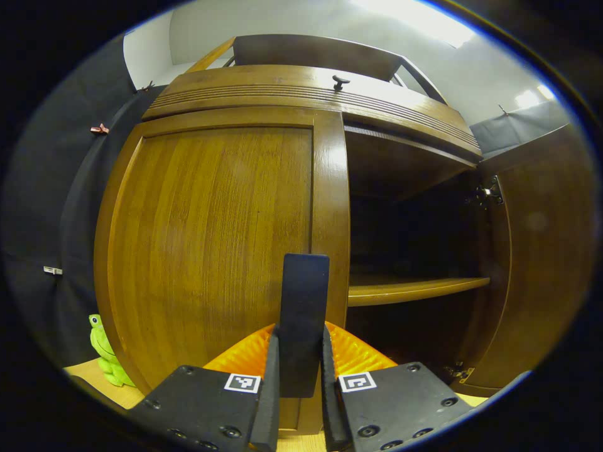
Could you tell me how far apart the spot at pixel (336, 322) and the spot at pixel (188, 358) really are? No need to be exact. Answer in a sentence.
The actual distance between the spot at pixel (336, 322) and the spot at pixel (188, 358) is close to 15 centimeters.
Tell me the distance from the viewpoint to the spot at pixel (336, 322). No need to be exact. Answer in a sentence.
The camera sees the spot at pixel (336, 322) at a depth of 15 centimeters.
So how far away from us is the spot at pixel (332, 270) in this picture? No need to be exact. Answer in a sentence.
The spot at pixel (332, 270) appears at a camera distance of 16 centimeters.
